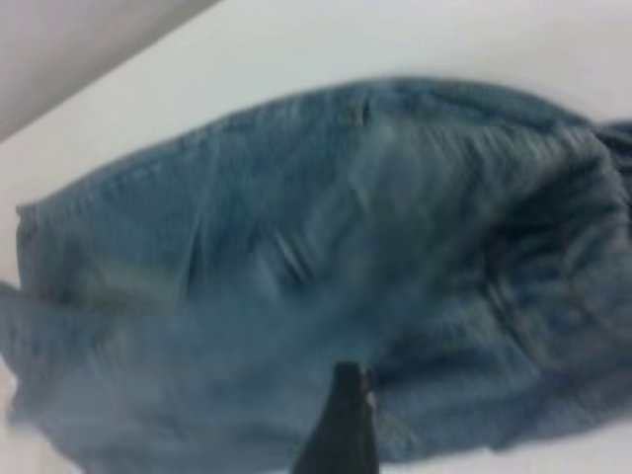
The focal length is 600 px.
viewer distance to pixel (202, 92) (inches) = 15.2
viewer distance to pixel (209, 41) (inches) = 15.1
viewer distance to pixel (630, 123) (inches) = 8.4
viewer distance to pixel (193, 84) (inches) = 15.6
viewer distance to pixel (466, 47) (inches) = 10.1
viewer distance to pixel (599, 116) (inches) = 8.6
